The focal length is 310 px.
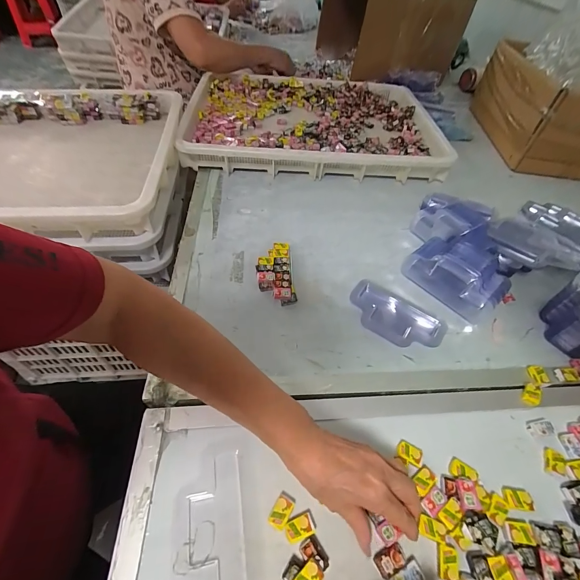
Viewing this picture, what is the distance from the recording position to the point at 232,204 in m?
0.63

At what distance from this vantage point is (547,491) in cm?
33.2

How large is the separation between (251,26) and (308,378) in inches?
68.42

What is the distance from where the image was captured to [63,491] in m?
0.34

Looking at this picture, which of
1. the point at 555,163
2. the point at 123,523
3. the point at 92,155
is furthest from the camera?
the point at 555,163

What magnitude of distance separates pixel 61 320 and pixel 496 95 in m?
1.19

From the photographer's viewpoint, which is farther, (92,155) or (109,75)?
(109,75)

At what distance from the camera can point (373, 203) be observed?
0.67 m

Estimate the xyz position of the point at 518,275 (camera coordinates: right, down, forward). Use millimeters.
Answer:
(408, -26, 548)

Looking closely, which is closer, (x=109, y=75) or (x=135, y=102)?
(x=135, y=102)

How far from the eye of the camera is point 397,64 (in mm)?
1148

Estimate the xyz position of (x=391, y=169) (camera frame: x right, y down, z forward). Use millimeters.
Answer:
(230, -273, 698)

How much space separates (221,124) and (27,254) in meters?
0.68

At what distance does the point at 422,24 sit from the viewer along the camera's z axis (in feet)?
3.41

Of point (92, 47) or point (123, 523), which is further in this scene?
point (92, 47)

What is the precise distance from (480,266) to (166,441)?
48.4 cm

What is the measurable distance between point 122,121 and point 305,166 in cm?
45.7

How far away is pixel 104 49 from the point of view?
1197 millimetres

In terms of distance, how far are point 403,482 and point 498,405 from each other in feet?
0.63

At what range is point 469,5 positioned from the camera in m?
1.00

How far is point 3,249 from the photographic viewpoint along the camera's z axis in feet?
0.65

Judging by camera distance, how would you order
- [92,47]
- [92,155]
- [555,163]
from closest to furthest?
[92,155] → [555,163] → [92,47]

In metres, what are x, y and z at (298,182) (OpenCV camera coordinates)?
(0.020, -0.248, 0.709)
